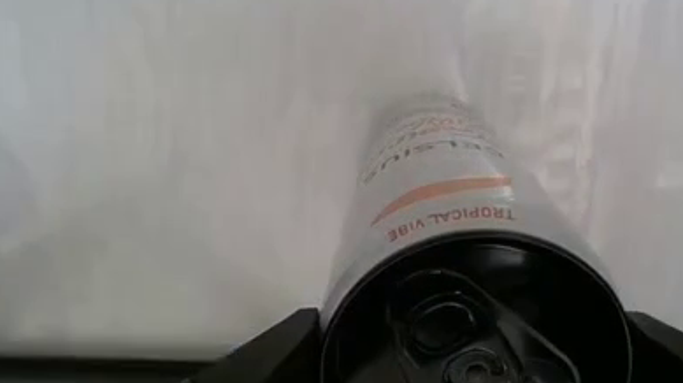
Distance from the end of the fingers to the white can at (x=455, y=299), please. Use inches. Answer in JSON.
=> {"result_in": 0.9}
